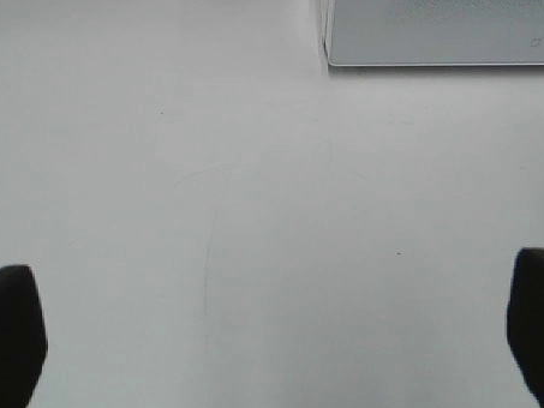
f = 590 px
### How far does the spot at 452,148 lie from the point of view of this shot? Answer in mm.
Estimated at 484 mm.

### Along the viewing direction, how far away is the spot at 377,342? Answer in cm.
It's 38.5 cm away.

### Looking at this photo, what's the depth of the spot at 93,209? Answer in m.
I'd estimate 0.451 m.

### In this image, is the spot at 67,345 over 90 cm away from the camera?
No

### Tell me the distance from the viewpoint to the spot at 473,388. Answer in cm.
Around 36.8 cm.

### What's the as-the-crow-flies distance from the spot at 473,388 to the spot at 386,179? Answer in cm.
About 16.7 cm, straight-line.

